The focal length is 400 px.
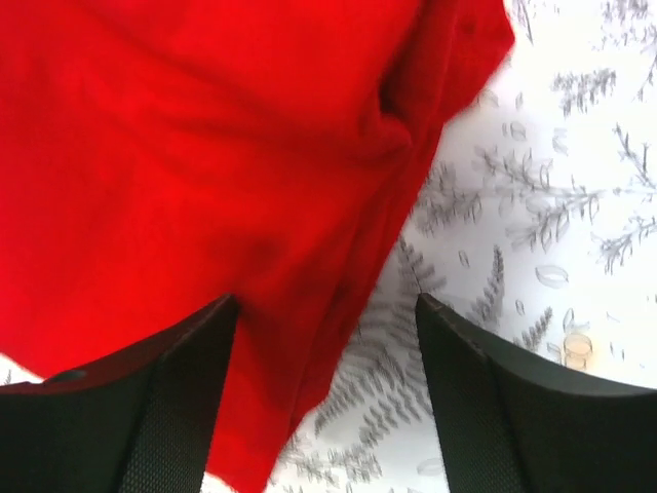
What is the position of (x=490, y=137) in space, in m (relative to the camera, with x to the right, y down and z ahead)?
(0.054, -0.038, 0.135)

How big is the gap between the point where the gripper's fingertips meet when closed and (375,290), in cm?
2.1

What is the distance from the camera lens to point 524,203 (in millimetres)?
135

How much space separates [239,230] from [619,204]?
12.4 centimetres

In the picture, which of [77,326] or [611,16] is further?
[77,326]

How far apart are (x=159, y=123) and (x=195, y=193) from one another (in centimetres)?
2.6

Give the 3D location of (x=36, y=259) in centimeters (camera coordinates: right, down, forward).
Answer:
(-12.6, 0.4, 17.2)

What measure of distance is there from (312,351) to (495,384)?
0.255 ft

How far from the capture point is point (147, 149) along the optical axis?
0.14 m

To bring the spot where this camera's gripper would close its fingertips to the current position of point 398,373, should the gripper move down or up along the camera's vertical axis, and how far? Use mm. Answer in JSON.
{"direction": "down", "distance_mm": 30}

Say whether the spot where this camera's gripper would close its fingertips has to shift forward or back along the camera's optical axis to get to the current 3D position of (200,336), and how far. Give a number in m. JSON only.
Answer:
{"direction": "back", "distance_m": 0.039}

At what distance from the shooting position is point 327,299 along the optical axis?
0.445 feet

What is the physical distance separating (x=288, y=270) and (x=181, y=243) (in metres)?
0.04

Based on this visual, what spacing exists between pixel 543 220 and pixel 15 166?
202mm

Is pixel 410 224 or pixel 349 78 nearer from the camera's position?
pixel 349 78

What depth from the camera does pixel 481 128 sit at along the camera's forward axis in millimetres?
135

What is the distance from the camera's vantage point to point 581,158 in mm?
128

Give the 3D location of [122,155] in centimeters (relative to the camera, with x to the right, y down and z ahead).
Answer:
(-7.6, -3.5, 14.8)

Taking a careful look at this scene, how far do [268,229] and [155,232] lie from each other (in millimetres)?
48

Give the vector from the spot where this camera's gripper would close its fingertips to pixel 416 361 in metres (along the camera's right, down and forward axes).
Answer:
(0.036, 0.024, 0.009)

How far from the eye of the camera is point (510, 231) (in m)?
0.14

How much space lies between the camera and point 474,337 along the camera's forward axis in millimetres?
100

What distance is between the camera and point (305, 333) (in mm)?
137

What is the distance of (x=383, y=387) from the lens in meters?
0.17

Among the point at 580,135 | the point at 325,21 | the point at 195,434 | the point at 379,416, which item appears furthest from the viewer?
the point at 379,416

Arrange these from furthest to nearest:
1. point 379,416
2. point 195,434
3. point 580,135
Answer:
point 379,416
point 580,135
point 195,434

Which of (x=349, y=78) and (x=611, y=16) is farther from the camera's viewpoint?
(x=611, y=16)
